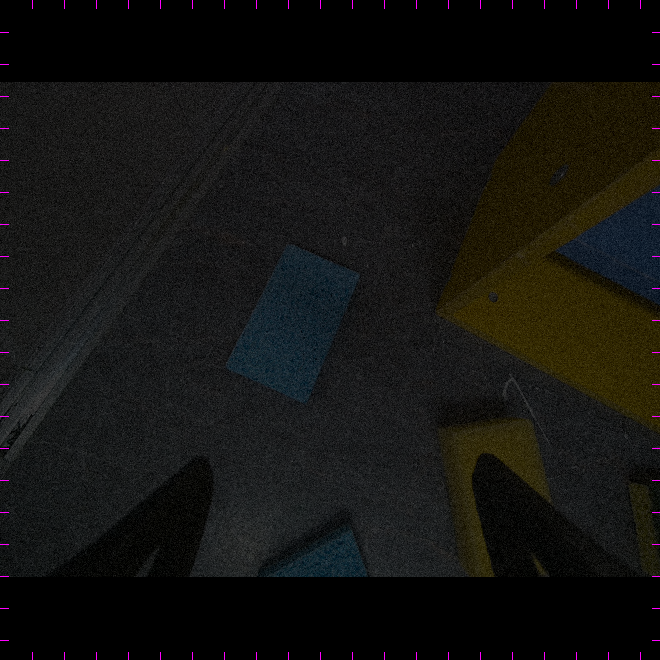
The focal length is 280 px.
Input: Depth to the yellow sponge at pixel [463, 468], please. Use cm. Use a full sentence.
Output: The depth of the yellow sponge at pixel [463, 468] is 21.0 cm.
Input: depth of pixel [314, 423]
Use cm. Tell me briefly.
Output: Pixel [314, 423] appears at a camera distance of 24.4 cm.
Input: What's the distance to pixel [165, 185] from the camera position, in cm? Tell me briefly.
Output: The image puts pixel [165, 185] at a depth of 34.4 cm.
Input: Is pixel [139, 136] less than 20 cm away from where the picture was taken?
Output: No
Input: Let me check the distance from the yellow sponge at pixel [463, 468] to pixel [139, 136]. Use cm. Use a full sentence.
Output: Measured point to point, the yellow sponge at pixel [463, 468] and pixel [139, 136] are 42.6 cm apart.
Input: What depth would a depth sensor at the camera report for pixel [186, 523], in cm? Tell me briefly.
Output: The z-distance from the camera to pixel [186, 523] is 8.7 cm.
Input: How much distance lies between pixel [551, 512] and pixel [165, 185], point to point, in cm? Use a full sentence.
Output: The vector from pixel [551, 512] to pixel [165, 185] has a length of 43.0 cm.
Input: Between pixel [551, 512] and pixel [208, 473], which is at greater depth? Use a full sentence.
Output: Seen from the camera, of pixel [551, 512] and pixel [208, 473] the further one is pixel [208, 473].
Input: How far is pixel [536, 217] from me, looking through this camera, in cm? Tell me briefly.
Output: The range from the camera to pixel [536, 217] is 14.4 cm.
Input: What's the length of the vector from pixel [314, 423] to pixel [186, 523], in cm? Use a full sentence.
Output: Taking depth into account, pixel [314, 423] and pixel [186, 523] are 16.1 cm apart.
